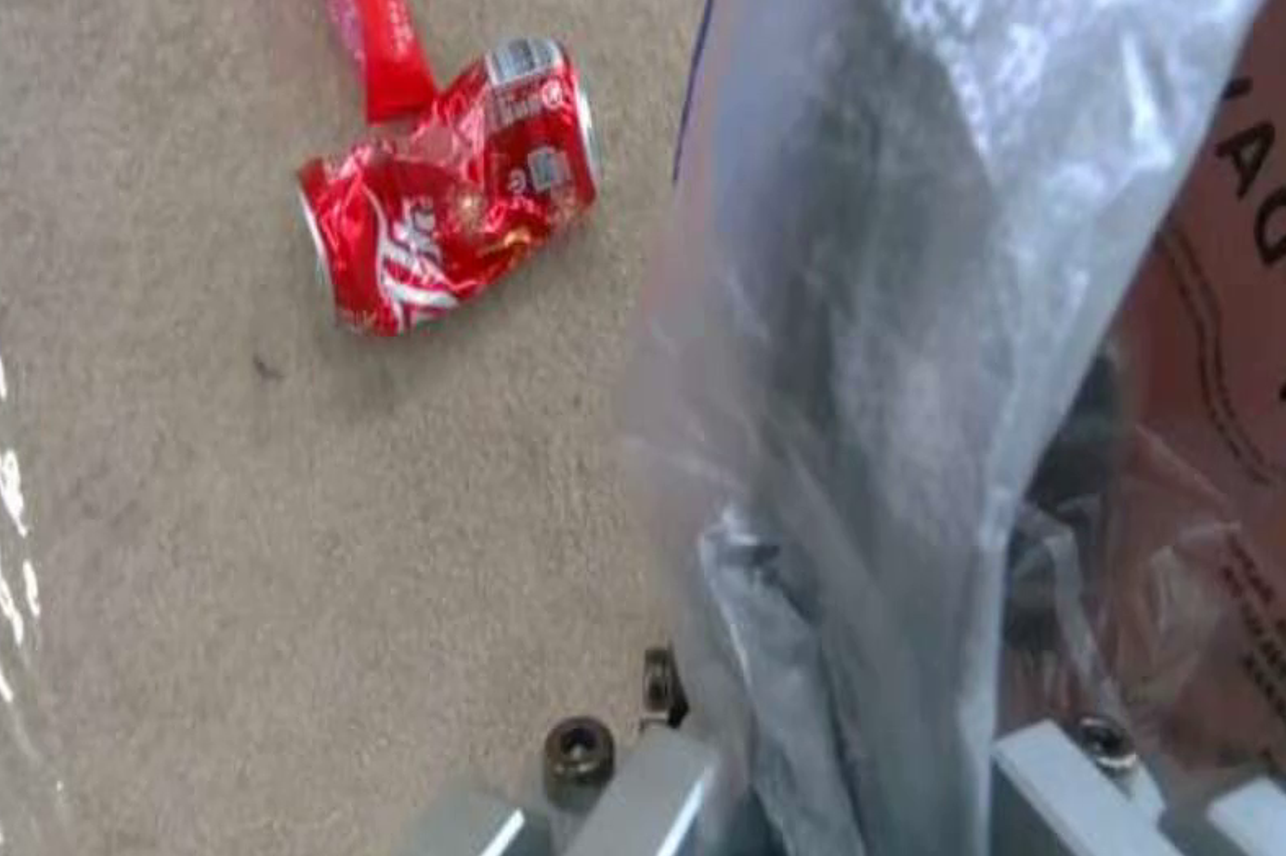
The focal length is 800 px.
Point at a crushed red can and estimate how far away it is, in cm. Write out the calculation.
Position in the image: (428, 214)
Edges: (320, 273), (588, 107)
Size in pixels = sqrt((588 - 320)**2 + (273 - 107)**2) = 315 px
True size ~ 12.9 cm
Depth = focal length * true size / size in pixels = 800 * 12.9 / 315 = 32.8 cm
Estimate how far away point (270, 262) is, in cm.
35.2
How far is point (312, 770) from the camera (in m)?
0.35
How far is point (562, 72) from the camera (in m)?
0.36
